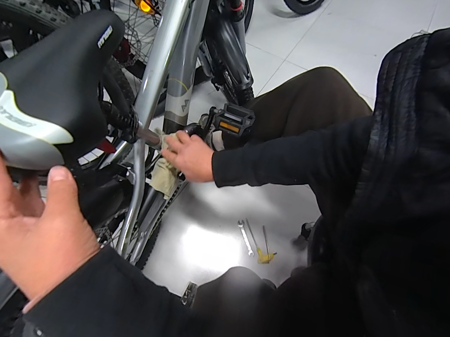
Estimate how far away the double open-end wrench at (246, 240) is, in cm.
74.0
